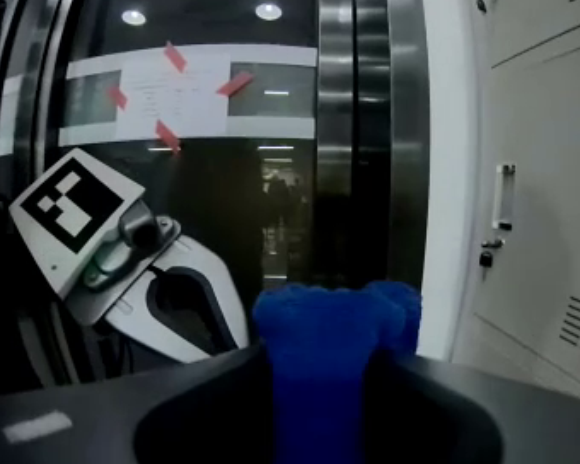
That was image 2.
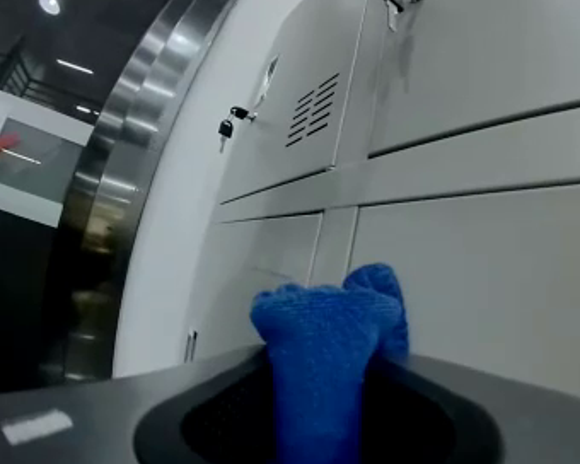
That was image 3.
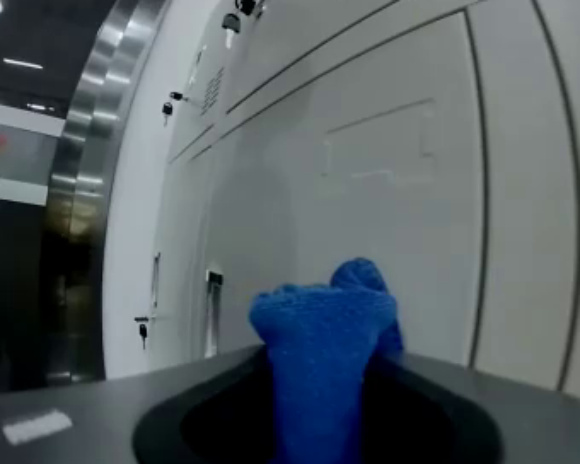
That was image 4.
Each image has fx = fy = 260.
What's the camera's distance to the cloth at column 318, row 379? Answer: 8.6 cm
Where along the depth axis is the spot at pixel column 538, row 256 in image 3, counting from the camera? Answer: 6.2 cm
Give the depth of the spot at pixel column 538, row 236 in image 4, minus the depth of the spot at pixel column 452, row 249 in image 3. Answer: -3.2 cm
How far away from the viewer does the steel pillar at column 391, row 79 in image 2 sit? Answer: 37.1 cm
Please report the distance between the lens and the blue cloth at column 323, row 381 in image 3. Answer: 8.7 cm
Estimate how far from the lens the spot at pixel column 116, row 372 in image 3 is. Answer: 33.2 cm
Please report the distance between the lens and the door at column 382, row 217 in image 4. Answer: 10.6 cm
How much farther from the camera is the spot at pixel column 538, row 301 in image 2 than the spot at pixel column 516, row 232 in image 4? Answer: 19.3 cm
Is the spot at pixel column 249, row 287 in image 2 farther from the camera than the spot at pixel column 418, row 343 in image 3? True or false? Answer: true
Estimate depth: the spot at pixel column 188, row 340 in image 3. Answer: 33.6 cm
